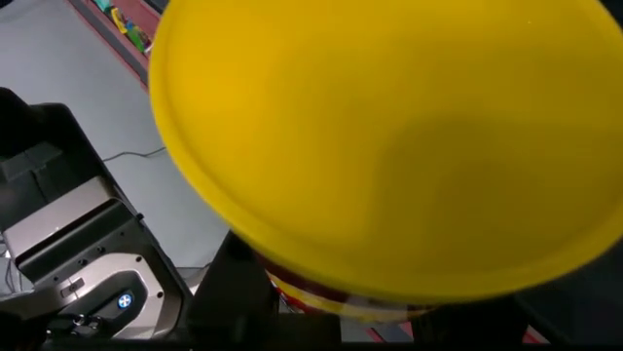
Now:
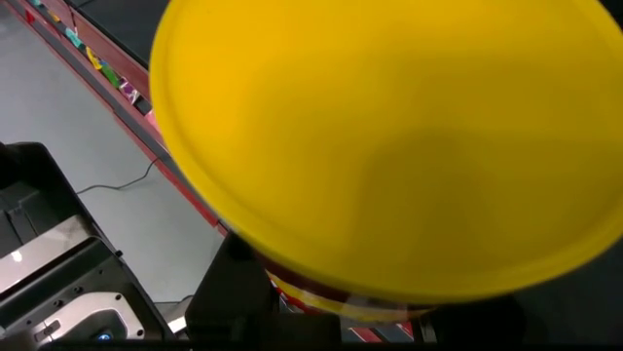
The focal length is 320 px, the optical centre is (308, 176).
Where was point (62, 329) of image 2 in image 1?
[86, 286]
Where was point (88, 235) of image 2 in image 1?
[109, 196]
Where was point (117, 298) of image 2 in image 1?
[137, 260]
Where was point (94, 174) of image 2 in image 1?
[123, 141]
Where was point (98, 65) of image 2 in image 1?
[124, 29]
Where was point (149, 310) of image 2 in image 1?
[168, 273]
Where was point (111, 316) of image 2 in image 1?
[132, 277]
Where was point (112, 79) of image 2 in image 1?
[137, 43]
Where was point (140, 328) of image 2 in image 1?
[160, 290]
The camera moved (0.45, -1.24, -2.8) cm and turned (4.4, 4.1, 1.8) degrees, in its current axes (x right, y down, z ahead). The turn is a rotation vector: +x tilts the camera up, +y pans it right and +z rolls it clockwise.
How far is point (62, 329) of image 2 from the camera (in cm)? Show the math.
Same point in image 1: (86, 286)
Lens distortion: small
Without the rotation = (86, 286) rotated by (-4.4, -4.1, -1.8) degrees = (47, 329)
Parallax in x = 47 − 62 = -15 px
Pixels from centre = 47 − 308 = -261 px
Depth = (focal length × move right − pixels from centre × move ahead) / parallax = (320 × 0.45 − (-261) × (-2.8)) / (-15) = (144 − 730.8) / (-15) = -586.8 / (-15) = 39.1 cm
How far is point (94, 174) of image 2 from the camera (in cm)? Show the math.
Same point in image 1: (123, 141)
Lens distortion: small
Without the rotation = (123, 141) rotated by (-4.4, -4.1, -1.8) degrees = (91, 171)
Parallax in x = 91 − 94 = -3 px, too small to triangulate
Depth ≈ 145.3 cm
